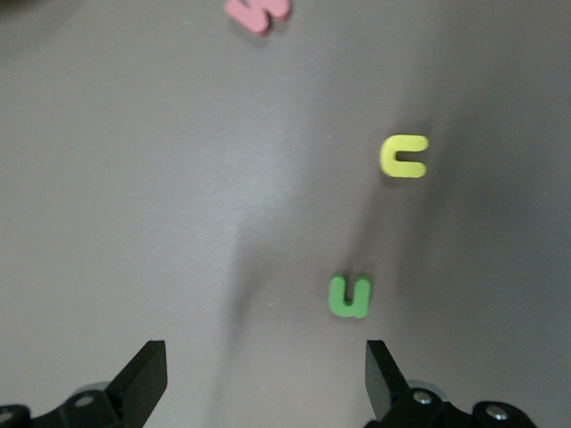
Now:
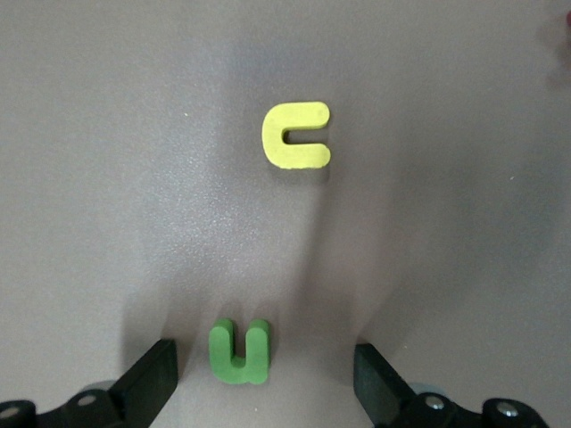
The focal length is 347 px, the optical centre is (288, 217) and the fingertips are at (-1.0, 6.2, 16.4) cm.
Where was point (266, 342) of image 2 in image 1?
[369, 290]
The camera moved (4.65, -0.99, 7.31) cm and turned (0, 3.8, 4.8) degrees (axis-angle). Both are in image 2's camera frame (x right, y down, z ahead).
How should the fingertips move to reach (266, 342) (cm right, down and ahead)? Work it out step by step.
Same point in image 1: (369, 290)
Lens distortion: small
Corrected for the turn = (369, 290) rotated by (0, -3.8, -4.8) degrees = (351, 283)
Disparity in x = 351 - 266 = 85 px
Pixels from centre = 351 - 288 = 63 px
Depth = (focal length · move right - pixels from centre · move ahead) / disparity = (347 · 4.65 - 63 · 7.31) / 85 = (1613.55 - 460.53) / 85 = 1153.02 / 85 = 13.6 cm
Right of the camera = (x - centre x) · depth / focal length = (266 - 288) · 13.6 / 347 = -0.9 cm
Down from the camera = (y - centre y) · depth / focal length = (342 - 217) · 13.6 / 347 = 4.9 cm
From the fingertips = (right, down, depth) - fingertips = (-0.9, 4.9, 13.6) - (-1.0, 6.2, 16.4) = (0.1, -1.3, -2.8) cm
Would closing now pinch that exact spot? maybe
